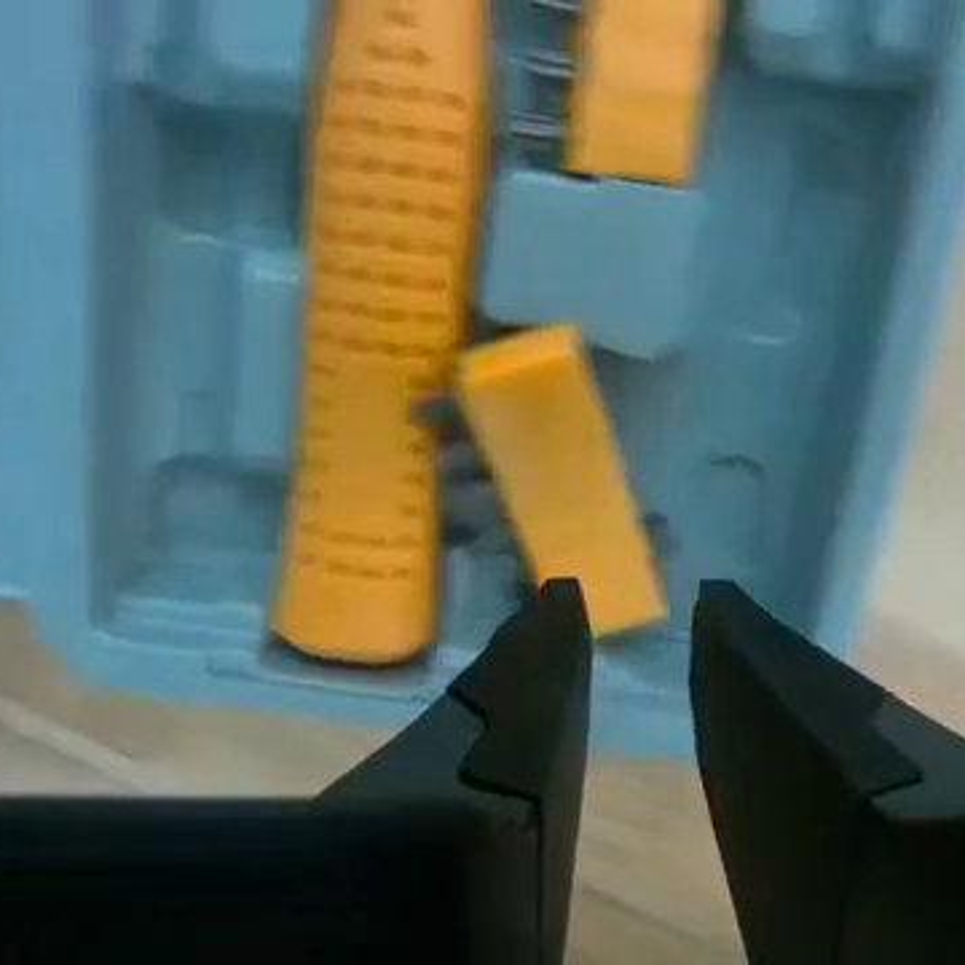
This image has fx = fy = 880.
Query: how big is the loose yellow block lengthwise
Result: 49mm
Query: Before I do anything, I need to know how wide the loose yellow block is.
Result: 19mm
